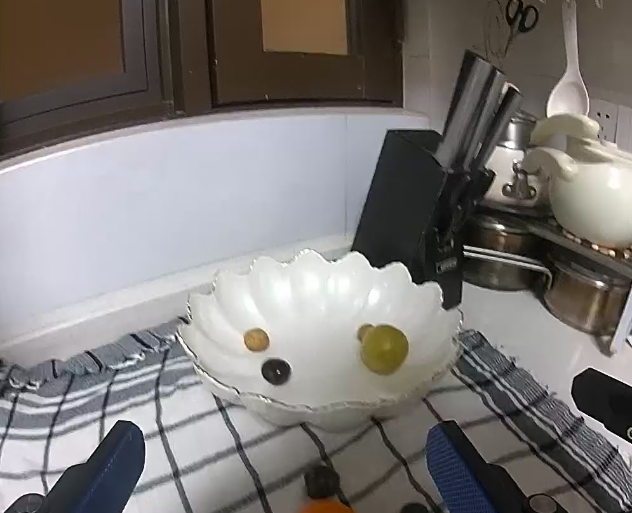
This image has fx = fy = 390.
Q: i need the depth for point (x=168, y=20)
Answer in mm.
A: About 454 mm.
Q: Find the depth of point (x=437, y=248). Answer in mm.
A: About 476 mm.
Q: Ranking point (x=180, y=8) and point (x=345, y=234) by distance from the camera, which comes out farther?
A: Point (x=345, y=234).
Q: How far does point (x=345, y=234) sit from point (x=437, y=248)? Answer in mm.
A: About 188 mm.
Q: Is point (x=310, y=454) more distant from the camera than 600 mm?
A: No.
